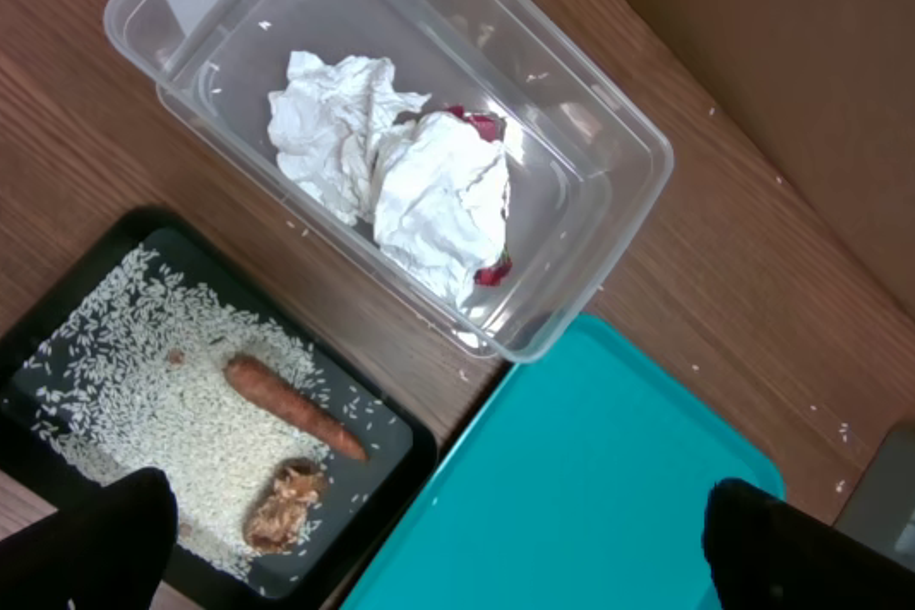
> Is the carrot stick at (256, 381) to your left, gripper-wise?
yes
> Where does the bare teal tray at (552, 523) sit laterally compared with the fingertips?
0.092 m to the right
> Given the wrist camera frame, should the end effector be moved up or down to point directly at the bare teal tray?
down
